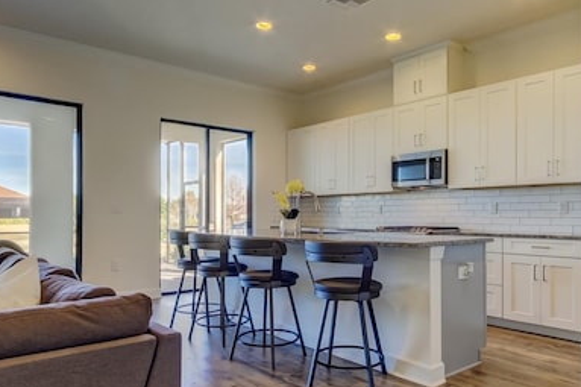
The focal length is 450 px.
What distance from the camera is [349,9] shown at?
430cm

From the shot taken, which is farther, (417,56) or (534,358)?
(417,56)

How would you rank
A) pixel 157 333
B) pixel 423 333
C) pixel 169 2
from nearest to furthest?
1. pixel 157 333
2. pixel 423 333
3. pixel 169 2

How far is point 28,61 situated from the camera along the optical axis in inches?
198

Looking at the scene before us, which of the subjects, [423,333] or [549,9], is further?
[549,9]

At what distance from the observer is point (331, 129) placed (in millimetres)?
6609

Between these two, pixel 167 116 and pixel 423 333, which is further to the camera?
pixel 167 116

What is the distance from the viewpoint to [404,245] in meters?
2.75

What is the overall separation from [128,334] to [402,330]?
6.56 ft

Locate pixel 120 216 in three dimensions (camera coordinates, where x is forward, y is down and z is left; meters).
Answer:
(5.62, 0.28, 2.07)

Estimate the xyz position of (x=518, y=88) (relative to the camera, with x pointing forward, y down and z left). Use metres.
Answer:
(4.43, -1.04, -2.25)

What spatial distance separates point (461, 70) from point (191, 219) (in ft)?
13.6

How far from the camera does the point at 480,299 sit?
326 centimetres

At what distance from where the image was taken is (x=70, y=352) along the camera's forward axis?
1.44 m

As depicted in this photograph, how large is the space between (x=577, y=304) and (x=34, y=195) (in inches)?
222

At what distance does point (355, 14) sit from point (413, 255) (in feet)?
8.51

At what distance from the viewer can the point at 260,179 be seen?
699cm

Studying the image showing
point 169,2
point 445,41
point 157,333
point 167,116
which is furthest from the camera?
point 167,116

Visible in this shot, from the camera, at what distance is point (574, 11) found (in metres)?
4.30

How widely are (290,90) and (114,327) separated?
6.18 meters

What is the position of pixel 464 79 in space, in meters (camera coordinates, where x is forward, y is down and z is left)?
(5.27, -1.33, -2.05)

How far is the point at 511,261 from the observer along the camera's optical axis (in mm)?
4313

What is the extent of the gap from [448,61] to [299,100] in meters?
3.02
